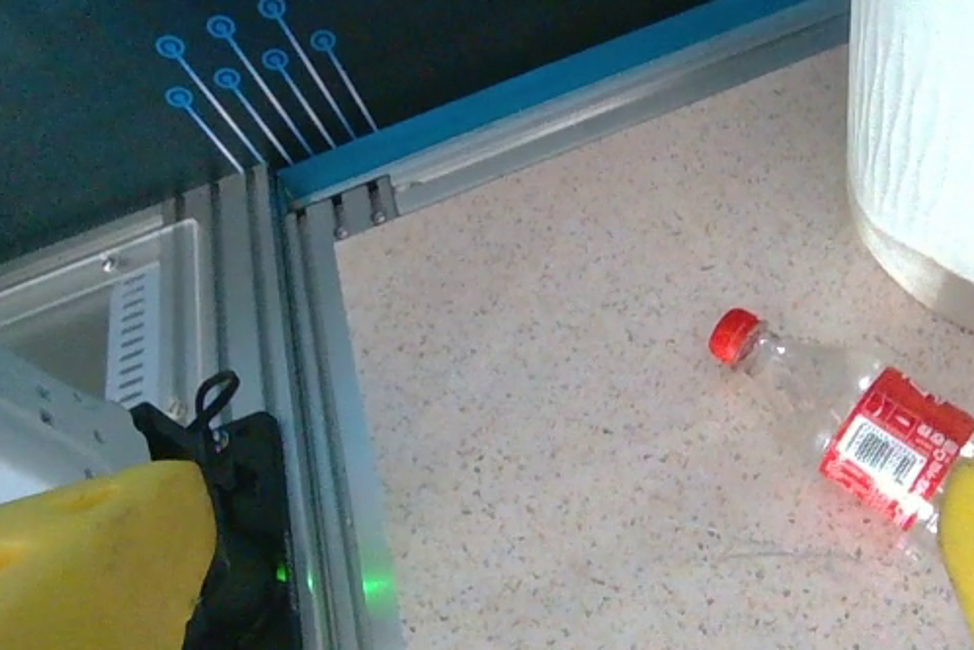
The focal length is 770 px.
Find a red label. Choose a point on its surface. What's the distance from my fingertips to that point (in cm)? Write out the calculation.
Where the fingertips would meet: at (572, 498), depth ≈ 9.3 cm
Red label: at (902, 436), depth ≈ 33.7 cm
Ahead = object depth − fingertip depth = 33.7 − 9.3 = 24.4 cm
Right of the fingertips ≈ 15.0 cm
Down from the fingertips ≈ 6.4 cm
Total distance = √(ahead² + right² + down²) = √(24.4² + 15.0² + 6.4²) = 29.3 cm
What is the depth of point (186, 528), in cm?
8.7
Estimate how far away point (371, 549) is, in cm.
42.4
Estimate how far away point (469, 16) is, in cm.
56.4
